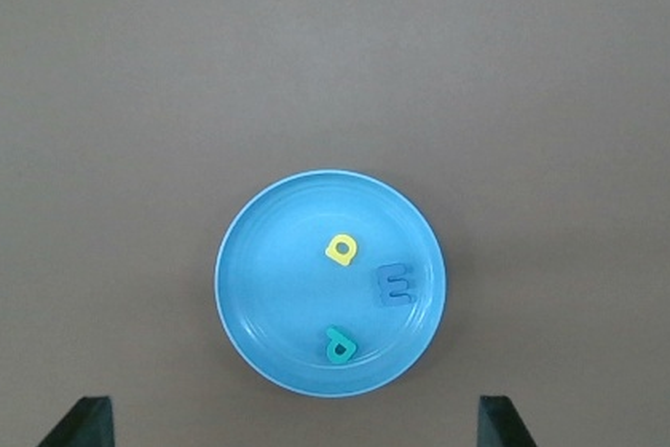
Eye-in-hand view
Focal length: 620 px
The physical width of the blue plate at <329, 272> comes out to 7.7 in.
